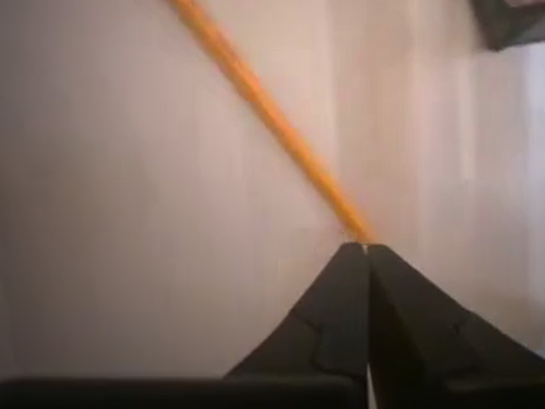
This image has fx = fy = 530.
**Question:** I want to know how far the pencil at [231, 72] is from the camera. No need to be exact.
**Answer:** 22 cm.

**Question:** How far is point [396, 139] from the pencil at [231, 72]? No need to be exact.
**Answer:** 9 cm.

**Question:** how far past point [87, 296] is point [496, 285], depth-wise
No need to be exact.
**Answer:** 11 cm.

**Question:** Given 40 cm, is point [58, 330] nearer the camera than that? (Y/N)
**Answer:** Y.

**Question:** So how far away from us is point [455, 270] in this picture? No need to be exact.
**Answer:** 30 cm.

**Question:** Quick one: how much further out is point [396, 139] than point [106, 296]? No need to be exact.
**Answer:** 6 cm.

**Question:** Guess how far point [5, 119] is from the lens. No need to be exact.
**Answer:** 18 cm.

